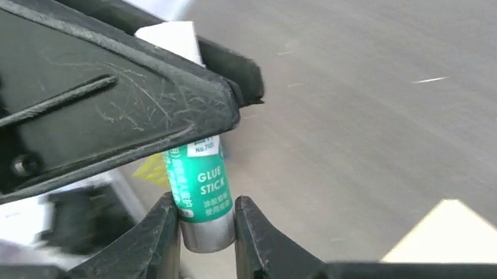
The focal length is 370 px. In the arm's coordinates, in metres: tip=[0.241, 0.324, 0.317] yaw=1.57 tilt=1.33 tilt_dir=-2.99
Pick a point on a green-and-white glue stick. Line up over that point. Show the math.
Green-and-white glue stick: at (194, 160)
Spot straight below the gripper: (209, 201)
Gap right in the image ≈ 0.019 m, after correcting for the viewing angle (in raw pixels, the point is left of the landing spot)
Gap up in the image ≈ 0.000 m
Image right, in the arm's axes = (cos(yaw), sin(yaw)) = (cos(1.57), sin(1.57)) = (0.001, 1.000)
Image up, in the arm's axes = (-sin(yaw), cos(yaw)) = (-1.000, 0.001)
Move = gap right * image right + gap up * image up = 0.019 * (0.001, 1.000) + 0.000 * (-1.000, 0.001) = (0.000, 0.019) m
Target = tip + move = (0.241, 0.324) + (0.000, 0.019) = (0.241, 0.343) m
Length of the move = sqrt(0.000^2 + 0.019^2) = 0.019 m
Lined up before moving (within 0.02 m)? 0.019 < 0.02, so yes
